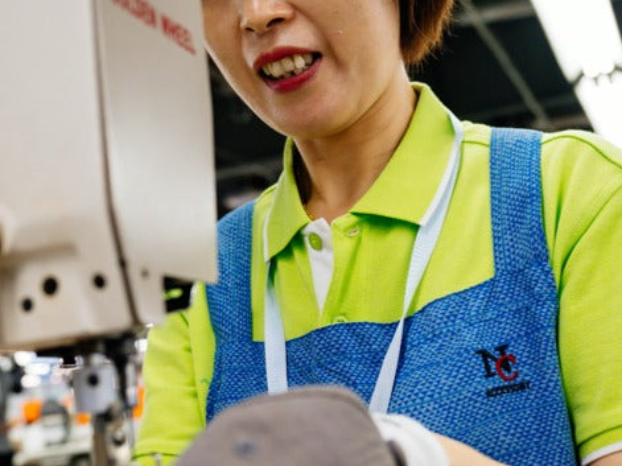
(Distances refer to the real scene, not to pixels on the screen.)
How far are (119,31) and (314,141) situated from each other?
51 centimetres

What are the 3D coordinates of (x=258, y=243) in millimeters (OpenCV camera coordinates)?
(-65, 13, 1164)

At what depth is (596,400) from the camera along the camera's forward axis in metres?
0.86

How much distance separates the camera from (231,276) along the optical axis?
1146 millimetres

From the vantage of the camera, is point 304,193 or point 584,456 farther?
point 304,193

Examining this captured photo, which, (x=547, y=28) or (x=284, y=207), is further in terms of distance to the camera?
(x=547, y=28)

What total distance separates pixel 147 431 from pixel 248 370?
146 mm

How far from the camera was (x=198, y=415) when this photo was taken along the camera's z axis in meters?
1.11

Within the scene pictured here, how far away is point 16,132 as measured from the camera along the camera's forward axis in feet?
2.21

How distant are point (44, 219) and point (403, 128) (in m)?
0.58

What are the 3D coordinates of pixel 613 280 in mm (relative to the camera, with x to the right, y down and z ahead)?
(269, 43, 865)

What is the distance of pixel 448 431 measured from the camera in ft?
3.01

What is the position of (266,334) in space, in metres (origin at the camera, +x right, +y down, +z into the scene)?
(-0.05, 0.12, 1.07)

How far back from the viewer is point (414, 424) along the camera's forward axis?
0.60 meters

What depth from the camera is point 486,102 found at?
8511 millimetres

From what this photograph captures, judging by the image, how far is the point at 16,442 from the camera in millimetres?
7840

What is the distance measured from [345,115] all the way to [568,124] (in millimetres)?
10727

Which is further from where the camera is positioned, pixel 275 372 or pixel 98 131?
pixel 275 372

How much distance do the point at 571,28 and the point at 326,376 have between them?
3348 millimetres

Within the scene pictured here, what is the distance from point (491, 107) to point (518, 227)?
26.0ft

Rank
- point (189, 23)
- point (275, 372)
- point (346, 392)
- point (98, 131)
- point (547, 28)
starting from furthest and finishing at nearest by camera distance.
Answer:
point (547, 28), point (275, 372), point (189, 23), point (98, 131), point (346, 392)

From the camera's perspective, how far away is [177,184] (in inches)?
29.2

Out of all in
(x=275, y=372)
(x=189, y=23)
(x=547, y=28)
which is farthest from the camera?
(x=547, y=28)
